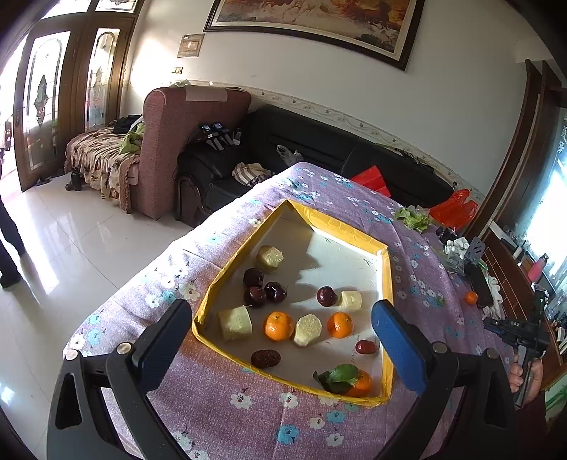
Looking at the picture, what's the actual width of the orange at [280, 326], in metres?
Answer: Around 0.032 m.
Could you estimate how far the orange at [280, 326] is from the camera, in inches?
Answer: Around 8.7 in.
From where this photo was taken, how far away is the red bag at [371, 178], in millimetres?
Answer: Around 1160 mm.
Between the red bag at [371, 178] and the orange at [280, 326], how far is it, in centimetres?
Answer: Around 116.0 cm.
